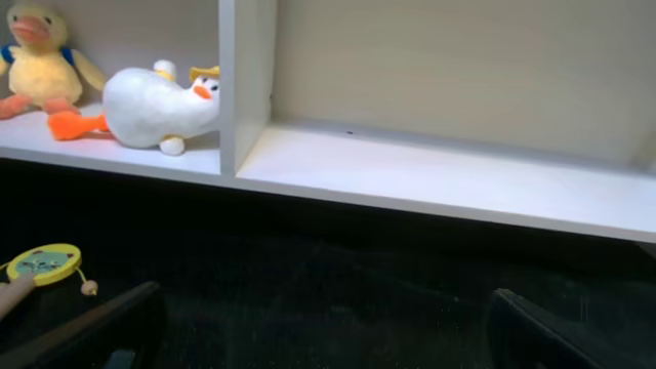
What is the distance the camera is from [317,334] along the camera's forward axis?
0.901 feet

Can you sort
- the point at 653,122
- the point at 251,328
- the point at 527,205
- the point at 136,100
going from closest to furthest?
1. the point at 251,328
2. the point at 136,100
3. the point at 527,205
4. the point at 653,122

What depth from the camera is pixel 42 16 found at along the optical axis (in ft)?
1.19

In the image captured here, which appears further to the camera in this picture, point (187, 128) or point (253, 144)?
point (253, 144)

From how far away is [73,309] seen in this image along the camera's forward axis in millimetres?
267

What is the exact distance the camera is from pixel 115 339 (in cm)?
7.4

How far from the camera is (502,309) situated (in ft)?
0.29

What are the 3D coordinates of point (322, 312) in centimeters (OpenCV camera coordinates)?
(-0.3, 11.0, 29.5)

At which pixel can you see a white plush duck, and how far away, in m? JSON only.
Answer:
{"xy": [154, 108], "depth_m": 0.304}

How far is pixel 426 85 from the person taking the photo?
459mm

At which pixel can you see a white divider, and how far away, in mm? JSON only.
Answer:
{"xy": [244, 82], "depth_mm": 303}

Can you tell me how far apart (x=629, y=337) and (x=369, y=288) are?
9.67 inches

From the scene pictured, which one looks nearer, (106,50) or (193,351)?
(193,351)

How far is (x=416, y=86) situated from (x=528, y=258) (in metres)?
0.26

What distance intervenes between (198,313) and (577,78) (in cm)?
53.9

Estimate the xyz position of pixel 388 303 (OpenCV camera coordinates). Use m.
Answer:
(0.059, 0.109, 0.313)

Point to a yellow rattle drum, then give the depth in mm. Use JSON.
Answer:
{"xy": [41, 263], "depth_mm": 289}

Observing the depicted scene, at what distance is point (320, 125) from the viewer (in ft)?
1.55

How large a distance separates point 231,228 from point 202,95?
0.15 meters

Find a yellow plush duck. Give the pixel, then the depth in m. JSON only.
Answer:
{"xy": [36, 56], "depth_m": 0.364}

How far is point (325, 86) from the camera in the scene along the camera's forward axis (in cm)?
46.3
